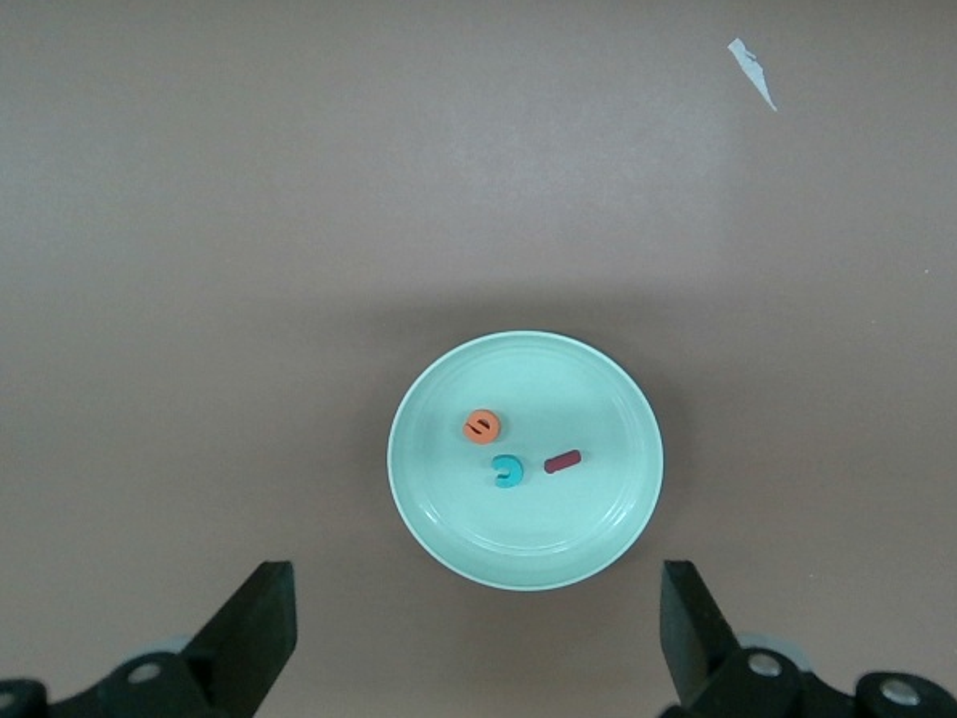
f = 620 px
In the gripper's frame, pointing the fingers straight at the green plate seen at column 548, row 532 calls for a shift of 32 mm to the right and 112 mm down.
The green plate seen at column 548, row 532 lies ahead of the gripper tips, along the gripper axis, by 302 mm.
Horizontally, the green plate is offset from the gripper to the right.
